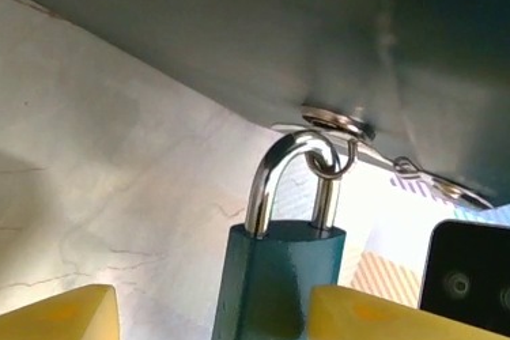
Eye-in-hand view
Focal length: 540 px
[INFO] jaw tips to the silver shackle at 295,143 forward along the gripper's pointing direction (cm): 2.3
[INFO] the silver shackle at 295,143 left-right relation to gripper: right
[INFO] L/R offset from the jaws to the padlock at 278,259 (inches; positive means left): -0.5
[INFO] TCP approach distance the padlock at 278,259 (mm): 12
